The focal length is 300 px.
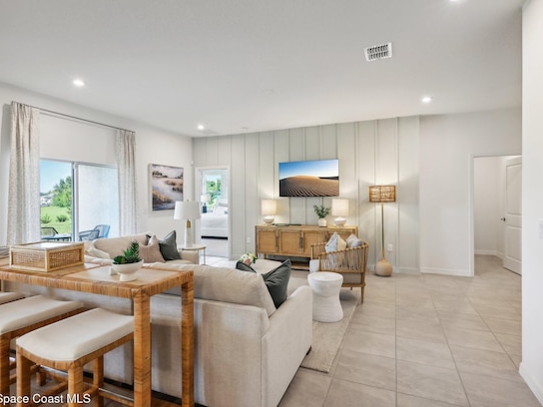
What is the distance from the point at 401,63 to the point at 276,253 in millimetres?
3820

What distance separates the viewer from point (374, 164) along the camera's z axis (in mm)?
5526

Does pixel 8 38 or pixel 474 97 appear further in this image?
pixel 474 97

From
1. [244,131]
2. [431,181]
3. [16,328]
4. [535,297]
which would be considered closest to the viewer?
[16,328]

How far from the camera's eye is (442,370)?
2309 millimetres

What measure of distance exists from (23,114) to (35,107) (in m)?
0.22

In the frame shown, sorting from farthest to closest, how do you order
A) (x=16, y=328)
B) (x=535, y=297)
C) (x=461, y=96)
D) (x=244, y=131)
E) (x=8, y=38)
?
1. (x=244, y=131)
2. (x=461, y=96)
3. (x=8, y=38)
4. (x=535, y=297)
5. (x=16, y=328)

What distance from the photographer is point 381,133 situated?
5461 mm

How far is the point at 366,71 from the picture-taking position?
3367 mm

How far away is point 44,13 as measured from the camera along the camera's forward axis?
7.72ft

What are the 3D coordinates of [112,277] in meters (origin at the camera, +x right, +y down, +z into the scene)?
(-0.85, 0.40, 1.59)

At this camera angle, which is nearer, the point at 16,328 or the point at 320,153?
the point at 16,328

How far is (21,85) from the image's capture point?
3814 mm

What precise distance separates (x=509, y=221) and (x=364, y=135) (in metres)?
3.22

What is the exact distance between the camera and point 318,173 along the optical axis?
586 cm

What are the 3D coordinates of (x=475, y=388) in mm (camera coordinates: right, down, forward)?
(1457, 1319, 2089)

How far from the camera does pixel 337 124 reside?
18.9 ft

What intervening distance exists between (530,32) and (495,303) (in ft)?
10.3

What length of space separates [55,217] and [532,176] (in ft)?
18.3

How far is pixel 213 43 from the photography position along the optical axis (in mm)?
2801

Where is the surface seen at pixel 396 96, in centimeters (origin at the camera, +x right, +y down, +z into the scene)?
(178, -152, 418)

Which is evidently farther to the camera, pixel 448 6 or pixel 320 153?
pixel 320 153

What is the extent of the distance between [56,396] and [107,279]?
1.13 metres
